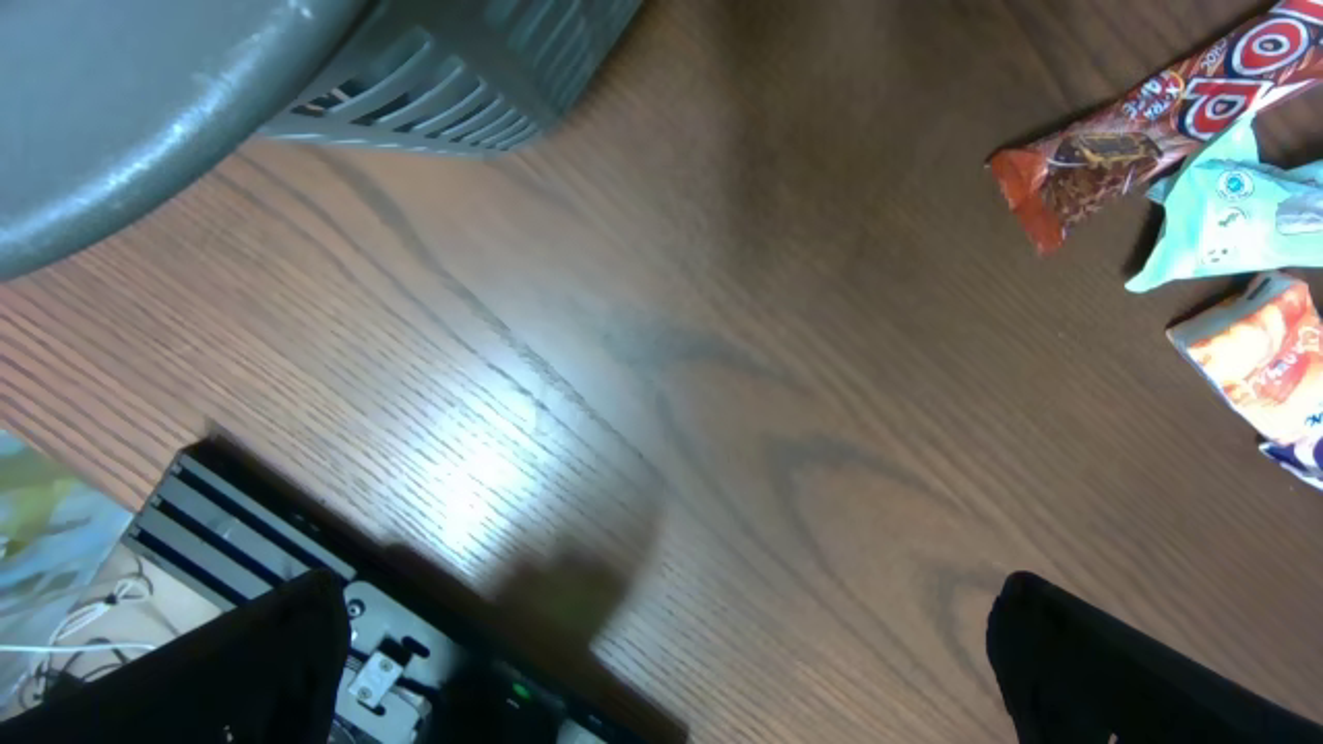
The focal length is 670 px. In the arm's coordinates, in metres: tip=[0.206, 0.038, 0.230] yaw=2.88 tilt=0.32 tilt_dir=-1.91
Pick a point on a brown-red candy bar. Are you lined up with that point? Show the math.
Brown-red candy bar: pixel (1137, 135)
Where the gripper would land: (652, 373)
Offset right in the picture ≈ 0.215 m
Offset up in the picture ≈ 0.113 m
Picture right, in the arm's axes = (cos(yaw), sin(yaw)) = (cos(2.88), sin(2.88)) = (-0.966, 0.259)
Picture up, in the arm's axes = (-sin(yaw), cos(yaw)) = (-0.259, -0.966)
Move = offset right × picture right + offset up × picture up = 0.215 × (-0.966, 0.259) + 0.113 × (-0.259, -0.966) = (-0.237, -0.053) m
Target = tip + move = (0.206, 0.038) + (-0.237, -0.053) = (-0.031, -0.015) m
Distance to move = √((-0.237)² + (-0.053)²) = 0.243 m
Lined up (within 0.02 m)? 0.243 ≥ 0.02, so no
